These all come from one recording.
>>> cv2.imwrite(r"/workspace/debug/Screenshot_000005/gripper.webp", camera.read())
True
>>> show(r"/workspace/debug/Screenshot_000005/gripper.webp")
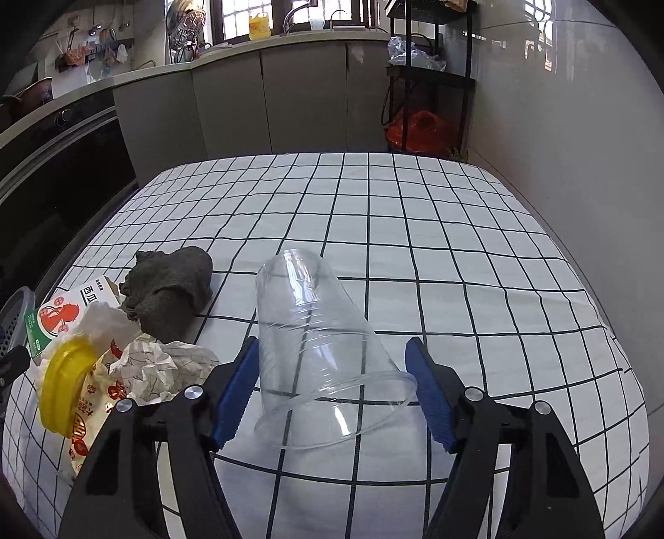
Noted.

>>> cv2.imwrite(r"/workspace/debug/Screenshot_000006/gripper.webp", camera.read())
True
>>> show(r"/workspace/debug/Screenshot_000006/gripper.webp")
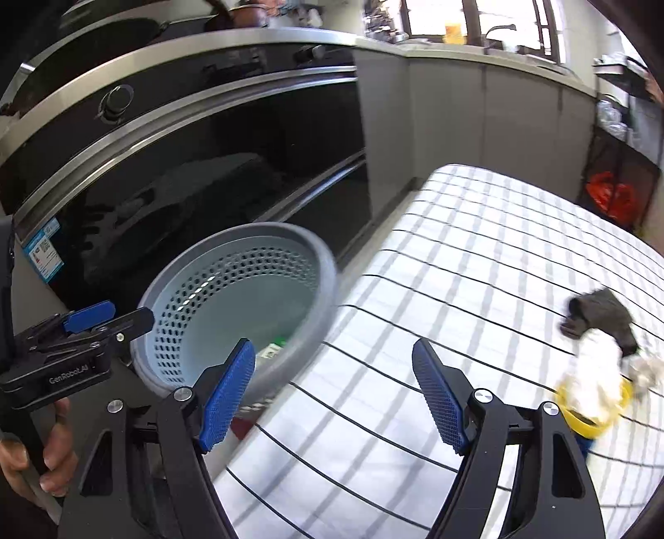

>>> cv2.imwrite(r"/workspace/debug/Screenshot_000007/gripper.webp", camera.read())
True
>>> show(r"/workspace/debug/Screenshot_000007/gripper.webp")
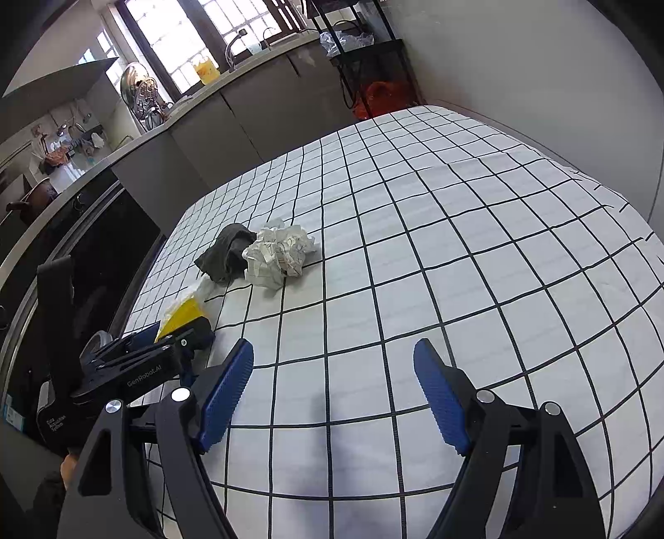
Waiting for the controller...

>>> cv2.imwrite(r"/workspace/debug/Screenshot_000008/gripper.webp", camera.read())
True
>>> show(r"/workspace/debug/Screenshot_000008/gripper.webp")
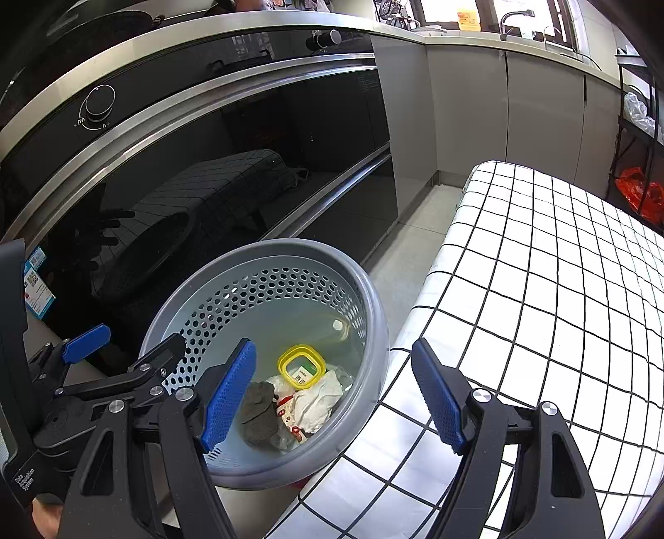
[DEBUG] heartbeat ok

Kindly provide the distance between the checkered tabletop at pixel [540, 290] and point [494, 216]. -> The distance separating the checkered tabletop at pixel [540, 290] and point [494, 216] is roughly 5.2 in.
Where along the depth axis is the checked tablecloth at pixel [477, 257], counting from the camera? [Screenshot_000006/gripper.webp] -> The image puts the checked tablecloth at pixel [477, 257] at a depth of 10.8 in.
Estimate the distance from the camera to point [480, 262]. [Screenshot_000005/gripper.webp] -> The camera sees point [480, 262] at a depth of 8.1 in.
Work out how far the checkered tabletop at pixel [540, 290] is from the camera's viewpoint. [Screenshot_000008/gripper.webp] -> The distance between the lens and the checkered tabletop at pixel [540, 290] is 7.7 in.
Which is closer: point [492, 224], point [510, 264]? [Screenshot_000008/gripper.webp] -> For point [492, 224] versus point [510, 264], closer to the camera is point [510, 264].
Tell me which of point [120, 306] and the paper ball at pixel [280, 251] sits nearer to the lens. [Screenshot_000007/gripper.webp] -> Between point [120, 306] and the paper ball at pixel [280, 251], the lens is nearest to the paper ball at pixel [280, 251].
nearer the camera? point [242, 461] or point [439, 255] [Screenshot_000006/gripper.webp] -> Weighing point [242, 461] against point [439, 255] for camera distance, the nearer is point [242, 461].
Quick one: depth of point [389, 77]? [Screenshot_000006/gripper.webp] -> The range from the camera to point [389, 77] is 28.8 in.
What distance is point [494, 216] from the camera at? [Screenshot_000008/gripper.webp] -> The range from the camera to point [494, 216] is 11.2 in.
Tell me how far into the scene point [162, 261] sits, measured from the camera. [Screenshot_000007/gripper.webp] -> The z-distance from the camera to point [162, 261] is 17.4 in.
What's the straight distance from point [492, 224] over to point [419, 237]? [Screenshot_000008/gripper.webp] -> The vector from point [492, 224] to point [419, 237] has a length of 26.8 in.
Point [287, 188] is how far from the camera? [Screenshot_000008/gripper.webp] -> In camera coordinates, point [287, 188] has a depth of 18.1 in.
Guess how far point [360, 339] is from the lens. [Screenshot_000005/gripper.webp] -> Point [360, 339] has a depth from the camera of 3.8 in.
